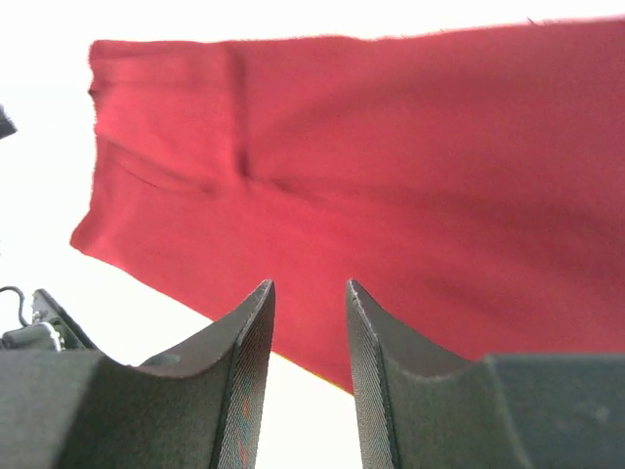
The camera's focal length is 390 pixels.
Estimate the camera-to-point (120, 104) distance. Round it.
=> 39 cm
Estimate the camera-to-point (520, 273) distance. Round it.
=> 19 cm
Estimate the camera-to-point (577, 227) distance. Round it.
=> 18 cm
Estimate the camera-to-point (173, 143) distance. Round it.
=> 35 cm
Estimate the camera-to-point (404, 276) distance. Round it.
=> 23 cm
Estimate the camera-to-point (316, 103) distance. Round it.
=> 25 cm
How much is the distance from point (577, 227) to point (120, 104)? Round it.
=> 41 cm
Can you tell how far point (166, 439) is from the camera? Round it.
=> 5 cm
